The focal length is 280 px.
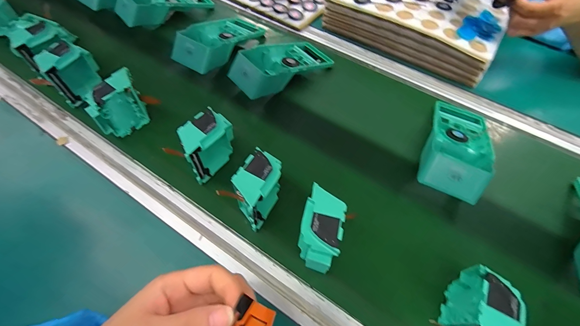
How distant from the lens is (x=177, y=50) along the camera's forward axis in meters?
0.482

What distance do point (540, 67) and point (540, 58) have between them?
22 mm

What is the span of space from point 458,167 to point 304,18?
1.427 ft

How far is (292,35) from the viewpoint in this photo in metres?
0.601

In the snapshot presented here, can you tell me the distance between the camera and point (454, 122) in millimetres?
442

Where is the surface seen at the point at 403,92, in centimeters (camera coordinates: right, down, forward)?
(21.1, -13.3, 51.5)

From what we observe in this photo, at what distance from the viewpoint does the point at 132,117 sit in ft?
1.368

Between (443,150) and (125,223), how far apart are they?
603 millimetres

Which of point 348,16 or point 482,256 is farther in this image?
point 348,16

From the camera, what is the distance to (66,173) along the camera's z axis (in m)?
0.447

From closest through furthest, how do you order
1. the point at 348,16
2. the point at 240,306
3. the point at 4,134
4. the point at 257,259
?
the point at 240,306
the point at 257,259
the point at 4,134
the point at 348,16

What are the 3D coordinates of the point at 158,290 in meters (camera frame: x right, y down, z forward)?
(-0.090, 0.088, 0.189)

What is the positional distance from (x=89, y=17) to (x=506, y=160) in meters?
0.810

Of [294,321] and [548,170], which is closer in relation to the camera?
[294,321]

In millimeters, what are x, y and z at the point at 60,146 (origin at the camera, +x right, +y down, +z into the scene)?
(-341, -24, 410)

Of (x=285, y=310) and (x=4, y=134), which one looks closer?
(x=285, y=310)

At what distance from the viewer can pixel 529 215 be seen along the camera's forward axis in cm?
38.1

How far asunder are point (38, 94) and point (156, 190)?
28.9cm

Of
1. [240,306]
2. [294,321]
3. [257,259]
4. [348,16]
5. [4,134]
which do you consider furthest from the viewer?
[348,16]

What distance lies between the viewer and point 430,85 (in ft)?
1.687

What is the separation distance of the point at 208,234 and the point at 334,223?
0.530 feet

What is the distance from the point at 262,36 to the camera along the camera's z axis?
58.7cm

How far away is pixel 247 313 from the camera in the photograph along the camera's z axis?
16.5 centimetres
